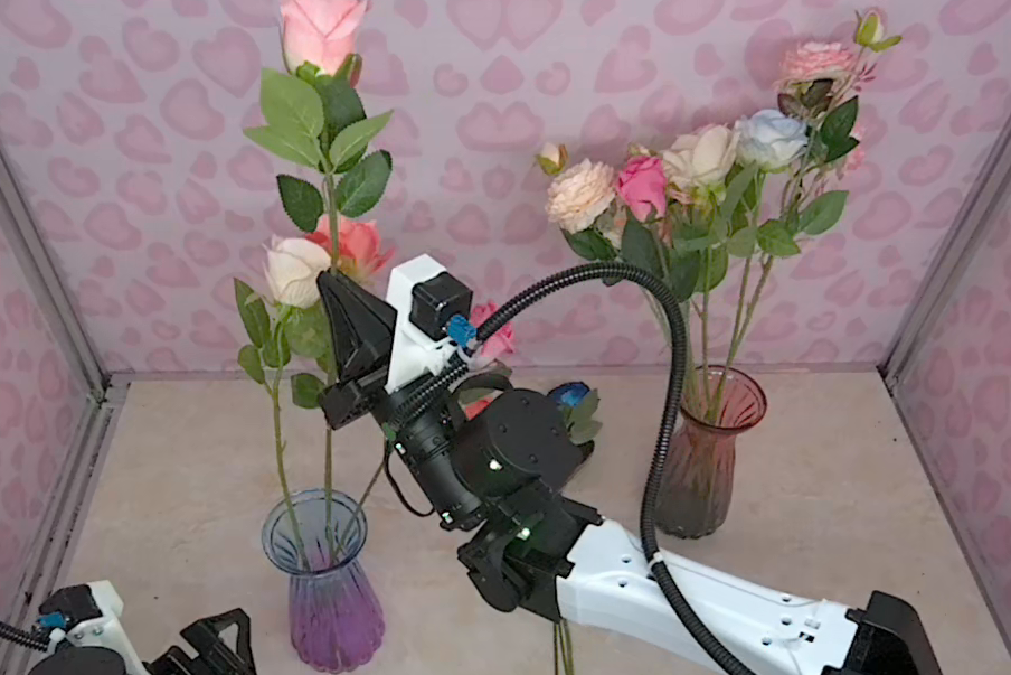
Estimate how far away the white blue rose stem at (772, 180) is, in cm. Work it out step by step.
Endpoints: (738, 123), (806, 236)
True size ≈ 13.4 cm
Size in the image = √((806 − 738)² + (236 − 123)²) = 132 px
Focal length ≈ 840 px
Distance = focal length × true size / size in the image = 840 × 13.4 / 132 = 85.3 cm
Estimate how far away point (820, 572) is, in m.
1.028
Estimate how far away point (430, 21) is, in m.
0.898
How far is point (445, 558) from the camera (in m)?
1.031
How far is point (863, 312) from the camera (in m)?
1.193
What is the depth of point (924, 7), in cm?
87.5
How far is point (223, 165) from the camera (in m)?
1.015
